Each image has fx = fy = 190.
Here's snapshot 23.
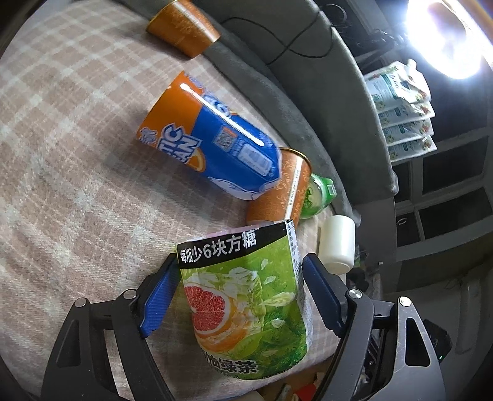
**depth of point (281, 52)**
In camera coordinates, point (281, 52) has a depth of 22.9cm.

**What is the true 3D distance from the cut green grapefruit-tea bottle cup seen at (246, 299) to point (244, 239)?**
The real-world distance between the cut green grapefruit-tea bottle cup seen at (246, 299) and point (244, 239) is approximately 2.9cm.

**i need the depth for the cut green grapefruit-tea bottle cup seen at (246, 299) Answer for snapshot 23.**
The camera's distance to the cut green grapefruit-tea bottle cup seen at (246, 299) comes out to 8.1cm.

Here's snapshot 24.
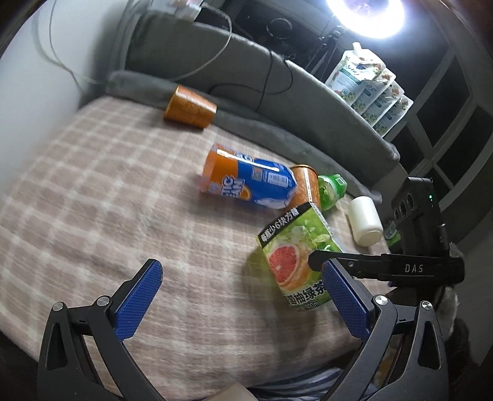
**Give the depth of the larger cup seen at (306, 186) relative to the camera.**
The distance from the camera to the larger cup seen at (306, 186) is 26.6cm.

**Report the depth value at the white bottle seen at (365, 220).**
The picture puts the white bottle seen at (365, 220) at a depth of 32.9cm.

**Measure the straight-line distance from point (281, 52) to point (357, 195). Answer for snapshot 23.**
As the crow flies, point (281, 52) to point (357, 195) is 42.6cm.

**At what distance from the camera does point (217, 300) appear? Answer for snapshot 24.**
The depth of point (217, 300) is 16.4cm.

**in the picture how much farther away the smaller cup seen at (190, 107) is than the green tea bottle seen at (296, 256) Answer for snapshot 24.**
The smaller cup seen at (190, 107) is more remote from the camera than the green tea bottle seen at (296, 256) by 11.6cm.

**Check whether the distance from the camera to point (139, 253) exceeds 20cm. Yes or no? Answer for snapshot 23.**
No.

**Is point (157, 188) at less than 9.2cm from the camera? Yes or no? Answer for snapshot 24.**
No.

